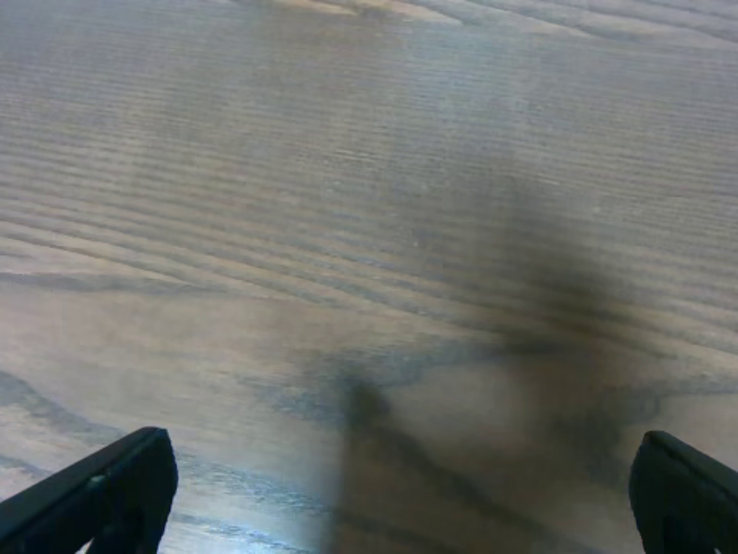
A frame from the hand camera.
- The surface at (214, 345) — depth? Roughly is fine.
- approx. 21 cm
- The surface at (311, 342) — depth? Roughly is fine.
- approx. 20 cm
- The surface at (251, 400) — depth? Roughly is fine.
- approx. 20 cm
